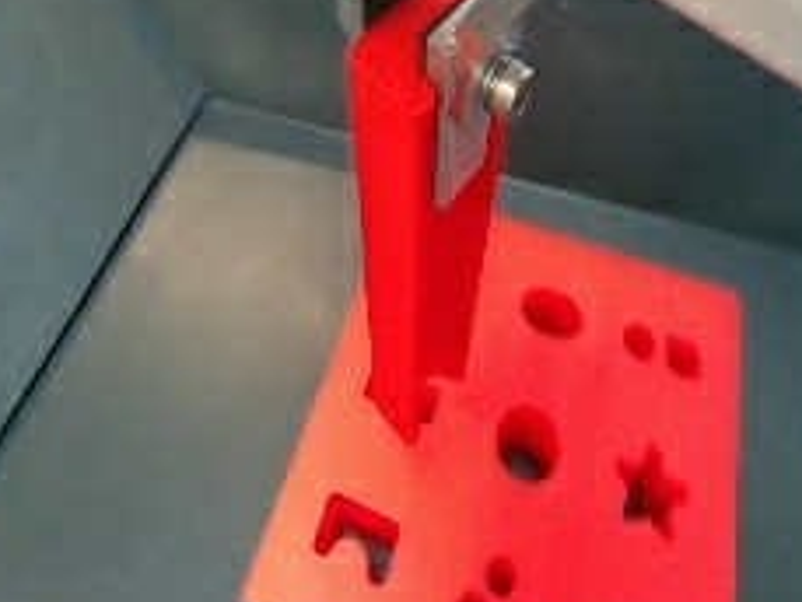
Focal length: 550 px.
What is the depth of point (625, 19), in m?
0.378
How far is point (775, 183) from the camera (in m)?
0.393
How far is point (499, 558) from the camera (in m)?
0.281
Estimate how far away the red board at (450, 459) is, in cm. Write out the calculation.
Physical size: about 24.3 cm
Endpoints: (294, 457), (735, 464)
Size in the image = sqrt((735 - 294)^2 + (464 - 457)^2) = 441 px
Depth = focal length * physical size / size in the image = 550 * 24.3 / 441 = 30.3 cm
